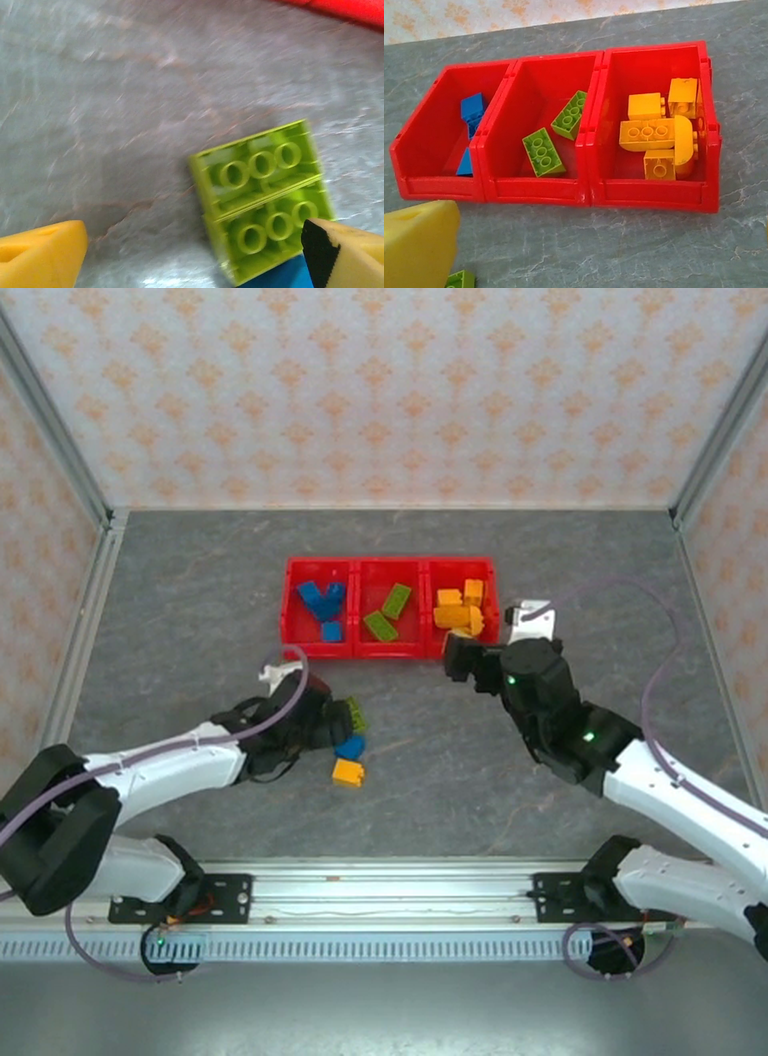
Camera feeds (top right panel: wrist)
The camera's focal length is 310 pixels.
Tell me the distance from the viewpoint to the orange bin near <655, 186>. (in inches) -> approx. 11.2 inches
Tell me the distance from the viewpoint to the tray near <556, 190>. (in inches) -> approx. 12.2 inches
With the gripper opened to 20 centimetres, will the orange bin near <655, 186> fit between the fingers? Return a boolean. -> true
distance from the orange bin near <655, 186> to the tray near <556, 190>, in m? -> approx. 0.101 metres
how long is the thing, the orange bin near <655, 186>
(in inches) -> approx. 7.1 inches
